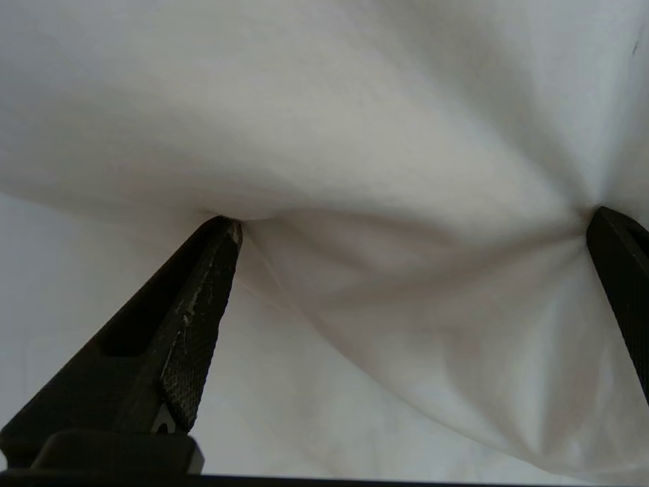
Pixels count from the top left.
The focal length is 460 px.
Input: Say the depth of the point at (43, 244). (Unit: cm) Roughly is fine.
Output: 14 centimeters or so.
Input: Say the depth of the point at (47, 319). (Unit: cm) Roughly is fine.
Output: 14 centimeters or so.
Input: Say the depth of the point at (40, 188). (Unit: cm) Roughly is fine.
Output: 14 centimeters or so.
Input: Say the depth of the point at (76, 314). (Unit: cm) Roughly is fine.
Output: 14 centimeters or so.
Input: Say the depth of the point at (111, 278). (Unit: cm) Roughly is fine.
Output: 14 centimeters or so.
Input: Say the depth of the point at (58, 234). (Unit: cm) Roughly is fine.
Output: 14 centimeters or so.
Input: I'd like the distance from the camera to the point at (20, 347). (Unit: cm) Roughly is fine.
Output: That's 14 centimeters.
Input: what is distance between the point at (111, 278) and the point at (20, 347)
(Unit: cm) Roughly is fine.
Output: approx 3 centimeters
